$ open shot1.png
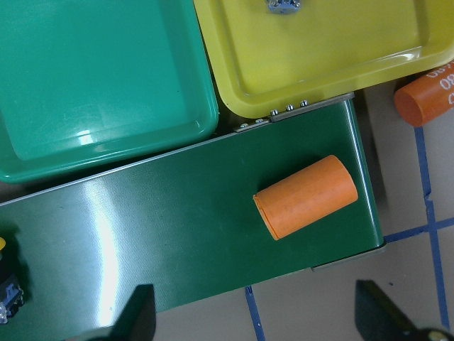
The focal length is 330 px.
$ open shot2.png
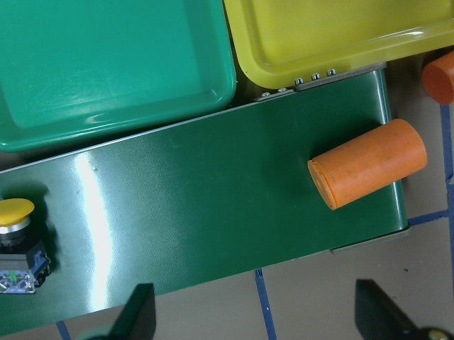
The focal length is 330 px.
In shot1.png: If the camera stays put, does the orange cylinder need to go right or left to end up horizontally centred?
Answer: Left.
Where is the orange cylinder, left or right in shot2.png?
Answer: Right.
